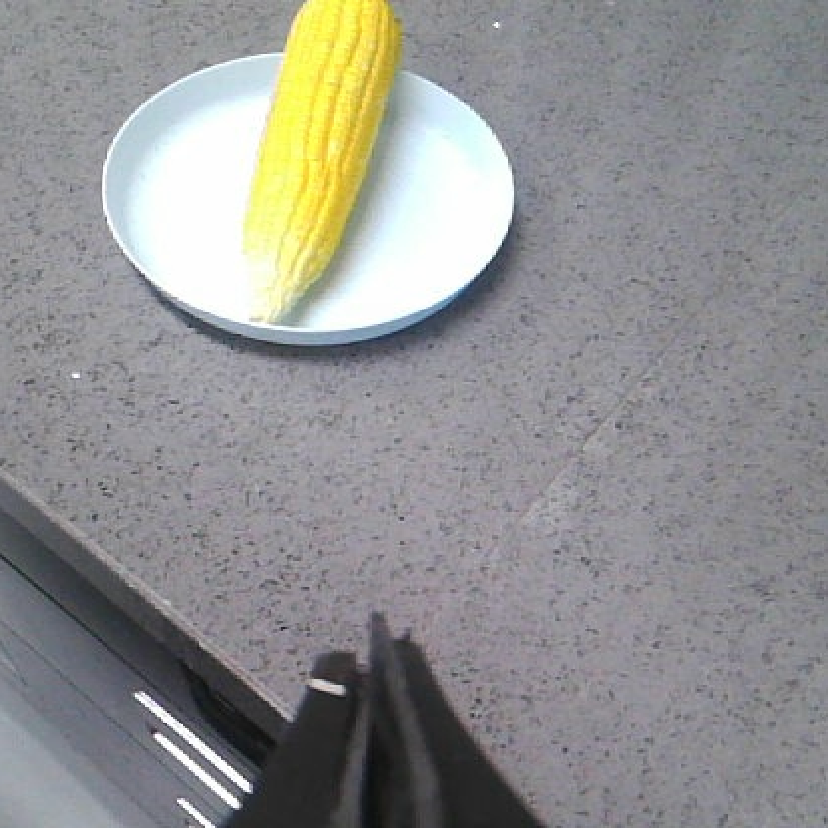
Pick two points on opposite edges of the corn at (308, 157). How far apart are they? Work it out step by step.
True size ~ 4.6 cm
Edges: (261, 145), (365, 172)
Size in the image = sqrt((365 - 261)**2 + (172 - 145)**2) = 107 px
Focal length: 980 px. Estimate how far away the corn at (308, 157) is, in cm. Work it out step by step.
Distance = focal length * true size / size in the image = 980 * 4.6 / 107 = 42.1 cm
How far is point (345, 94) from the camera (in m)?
0.426
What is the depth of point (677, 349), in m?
0.423
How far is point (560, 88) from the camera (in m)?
0.522
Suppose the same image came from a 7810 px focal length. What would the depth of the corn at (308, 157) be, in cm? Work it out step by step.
Distance = focal length * true size / size in the image = 7810 * 4.6 / 107 = 335.8 cm
